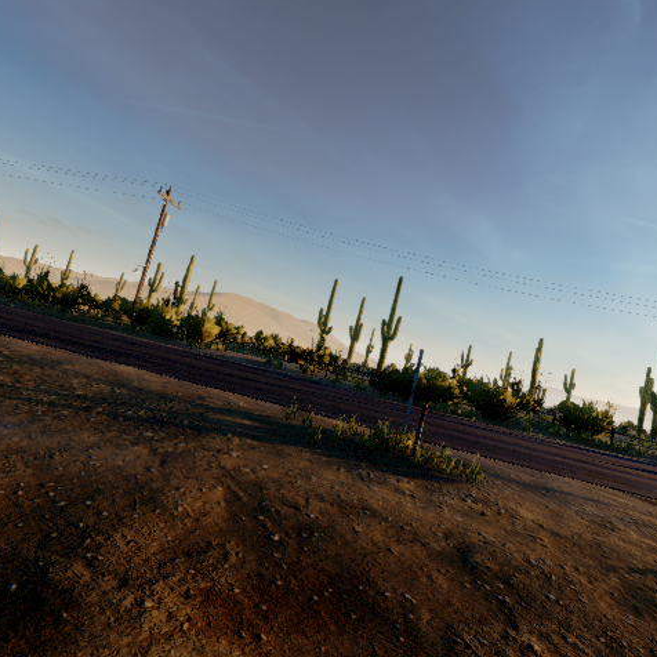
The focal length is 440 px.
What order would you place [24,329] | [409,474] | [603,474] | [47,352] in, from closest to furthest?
[409,474], [47,352], [603,474], [24,329]

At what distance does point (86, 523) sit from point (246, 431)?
355 centimetres

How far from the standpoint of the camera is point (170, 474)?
4.41 meters

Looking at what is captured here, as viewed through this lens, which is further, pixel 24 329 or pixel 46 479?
pixel 24 329

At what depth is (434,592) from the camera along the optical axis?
10.9 ft

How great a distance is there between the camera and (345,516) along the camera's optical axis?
4.32 metres

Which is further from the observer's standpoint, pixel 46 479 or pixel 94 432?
pixel 94 432

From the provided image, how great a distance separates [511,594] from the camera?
3599 mm

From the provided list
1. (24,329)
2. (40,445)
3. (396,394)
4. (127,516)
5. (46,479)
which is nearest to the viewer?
(127,516)

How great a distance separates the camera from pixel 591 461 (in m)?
12.4

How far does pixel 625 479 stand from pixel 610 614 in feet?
27.2

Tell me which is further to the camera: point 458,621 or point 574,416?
point 574,416

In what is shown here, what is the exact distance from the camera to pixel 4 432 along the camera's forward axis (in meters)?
4.53

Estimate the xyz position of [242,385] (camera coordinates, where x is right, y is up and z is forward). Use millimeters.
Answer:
(-2111, -1403, 11161)

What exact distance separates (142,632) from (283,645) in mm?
718

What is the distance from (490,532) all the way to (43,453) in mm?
4544

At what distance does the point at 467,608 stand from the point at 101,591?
2.40m

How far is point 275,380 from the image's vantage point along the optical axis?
1476 cm

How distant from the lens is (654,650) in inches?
128

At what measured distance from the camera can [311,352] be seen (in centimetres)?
3130

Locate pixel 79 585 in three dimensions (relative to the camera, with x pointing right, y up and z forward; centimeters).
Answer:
(-132, -137, 250)

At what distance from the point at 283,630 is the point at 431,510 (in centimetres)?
301

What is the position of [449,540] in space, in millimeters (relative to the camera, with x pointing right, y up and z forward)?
(1180, -2040, 4350)
